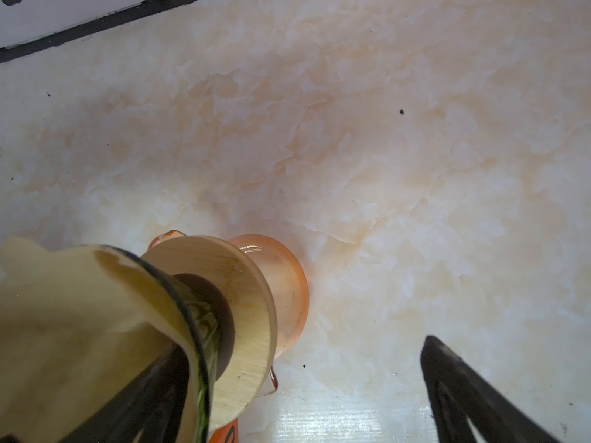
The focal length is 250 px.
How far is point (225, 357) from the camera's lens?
13.6 cm

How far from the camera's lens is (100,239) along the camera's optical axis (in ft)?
0.925

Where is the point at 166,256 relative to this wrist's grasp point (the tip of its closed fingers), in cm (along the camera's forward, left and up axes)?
(5.0, 7.6, 2.8)

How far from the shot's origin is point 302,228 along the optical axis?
0.233 meters

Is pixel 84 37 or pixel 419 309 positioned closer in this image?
pixel 419 309

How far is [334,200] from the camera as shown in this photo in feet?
0.748

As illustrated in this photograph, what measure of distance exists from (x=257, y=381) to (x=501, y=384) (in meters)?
0.194

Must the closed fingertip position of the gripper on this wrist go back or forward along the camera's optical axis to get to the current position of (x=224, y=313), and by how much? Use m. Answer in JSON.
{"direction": "forward", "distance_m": 0.041}

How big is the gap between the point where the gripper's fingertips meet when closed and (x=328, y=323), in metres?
0.136

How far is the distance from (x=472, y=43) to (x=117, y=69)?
1.228 feet

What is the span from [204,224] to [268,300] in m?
0.147

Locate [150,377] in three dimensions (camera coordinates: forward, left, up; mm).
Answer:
(78, 44, -44)

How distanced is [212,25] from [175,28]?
0.046 metres

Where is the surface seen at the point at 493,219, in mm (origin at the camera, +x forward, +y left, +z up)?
(198, -163, 2)

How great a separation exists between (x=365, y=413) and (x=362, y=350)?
0.047 m

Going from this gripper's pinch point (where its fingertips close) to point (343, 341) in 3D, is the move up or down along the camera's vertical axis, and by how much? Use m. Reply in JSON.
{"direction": "down", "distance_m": 0.052}

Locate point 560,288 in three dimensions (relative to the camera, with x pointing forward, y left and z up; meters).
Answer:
(0.187, -0.204, -0.049)

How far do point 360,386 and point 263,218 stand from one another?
0.162 m

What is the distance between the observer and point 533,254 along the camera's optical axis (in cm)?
19.1

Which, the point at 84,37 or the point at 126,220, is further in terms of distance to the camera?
the point at 84,37

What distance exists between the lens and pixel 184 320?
84mm

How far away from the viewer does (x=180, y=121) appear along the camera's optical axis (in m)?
0.268

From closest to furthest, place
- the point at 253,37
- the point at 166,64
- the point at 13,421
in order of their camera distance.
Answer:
the point at 13,421
the point at 253,37
the point at 166,64

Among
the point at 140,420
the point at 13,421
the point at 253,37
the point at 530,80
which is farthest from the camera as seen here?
the point at 253,37

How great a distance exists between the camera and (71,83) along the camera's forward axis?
304 mm

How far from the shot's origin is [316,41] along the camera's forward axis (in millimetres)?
239
